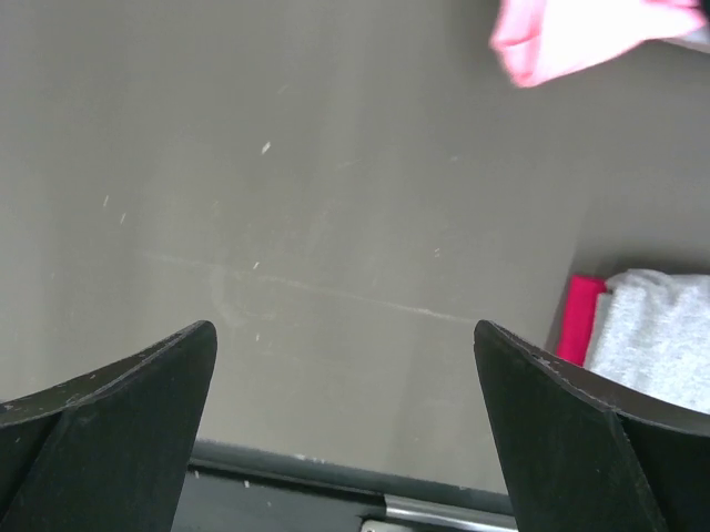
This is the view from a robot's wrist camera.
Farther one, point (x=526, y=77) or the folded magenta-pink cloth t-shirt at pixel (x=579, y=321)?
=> Probably the folded magenta-pink cloth t-shirt at pixel (x=579, y=321).
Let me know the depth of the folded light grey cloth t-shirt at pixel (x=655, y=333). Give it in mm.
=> 358 mm from the camera.
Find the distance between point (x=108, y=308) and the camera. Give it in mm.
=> That's 417 mm.
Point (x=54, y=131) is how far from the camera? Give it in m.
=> I'd say 0.383 m.
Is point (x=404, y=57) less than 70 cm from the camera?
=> Yes.
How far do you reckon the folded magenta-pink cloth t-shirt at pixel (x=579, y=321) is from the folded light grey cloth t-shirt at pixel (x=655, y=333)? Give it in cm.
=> They're about 5.9 cm apart.
